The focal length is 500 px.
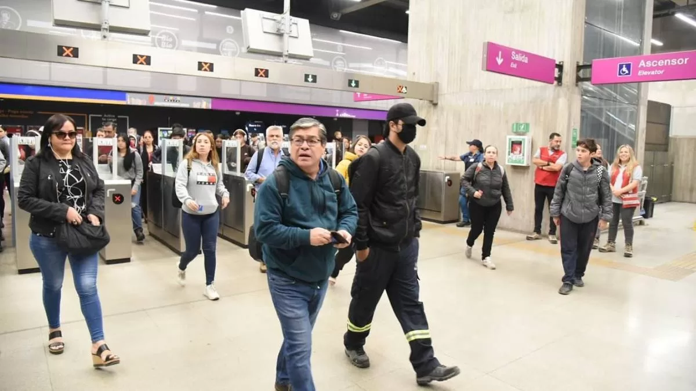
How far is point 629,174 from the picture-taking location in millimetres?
6891

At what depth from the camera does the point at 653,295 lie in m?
5.04

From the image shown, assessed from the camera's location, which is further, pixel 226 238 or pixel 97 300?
pixel 226 238

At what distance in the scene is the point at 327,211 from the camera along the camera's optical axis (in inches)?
92.1

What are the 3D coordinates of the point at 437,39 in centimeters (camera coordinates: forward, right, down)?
(980, 174, -305)

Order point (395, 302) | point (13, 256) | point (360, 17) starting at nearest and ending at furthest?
point (395, 302) < point (13, 256) < point (360, 17)

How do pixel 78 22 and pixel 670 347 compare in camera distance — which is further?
pixel 78 22

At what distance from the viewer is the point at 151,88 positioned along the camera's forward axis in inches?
537

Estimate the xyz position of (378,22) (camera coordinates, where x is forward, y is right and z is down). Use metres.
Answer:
(18.80, 1.14, -6.50)

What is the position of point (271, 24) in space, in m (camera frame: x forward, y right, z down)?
(7.54, -1.15, -2.58)

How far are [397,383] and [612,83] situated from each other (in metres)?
5.95

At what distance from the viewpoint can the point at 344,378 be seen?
307 cm

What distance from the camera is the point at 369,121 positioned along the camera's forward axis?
19656 millimetres

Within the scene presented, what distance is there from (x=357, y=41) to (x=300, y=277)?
16959mm

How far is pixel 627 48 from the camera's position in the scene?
921 cm

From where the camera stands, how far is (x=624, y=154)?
702cm

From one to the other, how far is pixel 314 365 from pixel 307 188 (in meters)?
1.48

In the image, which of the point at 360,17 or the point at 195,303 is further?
the point at 360,17

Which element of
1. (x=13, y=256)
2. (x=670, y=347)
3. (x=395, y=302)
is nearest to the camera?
(x=395, y=302)

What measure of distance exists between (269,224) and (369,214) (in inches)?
36.7

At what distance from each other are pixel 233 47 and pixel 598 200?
43.1 ft

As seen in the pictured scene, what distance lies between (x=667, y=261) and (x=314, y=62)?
1286 cm

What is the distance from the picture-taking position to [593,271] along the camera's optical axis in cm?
593
